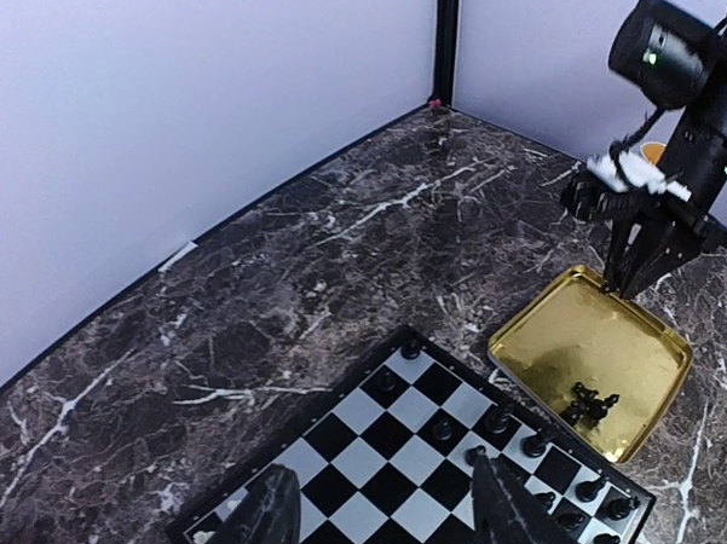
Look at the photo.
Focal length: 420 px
Prompt: How far should the hand move laterally to line up with the gold tray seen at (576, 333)? Use a full sentence.
Response: The left/right gap between the gripper fingers and the gold tray measures 8 in to the right.

Prompt: How far should the hand move laterally to line up with the black pawn seen at (587, 490)? Use a full sentence.
Response: The left/right gap between the gripper fingers and the black pawn seen at (587, 490) measures 6 in to the right.

Prompt: Forward distance along the gripper's axis, fingertips to the gold tray? Use a full sentence.
Response: The approach depth from the fingertips to the gold tray is about 10 in.

Prompt: The board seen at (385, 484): nearer than 20 in to the end effector's fingertips?
Response: Yes.

Prompt: Would the black pawn seen at (587, 490) remain out ahead of the end effector after it moves 3 in forward?
Response: Yes.

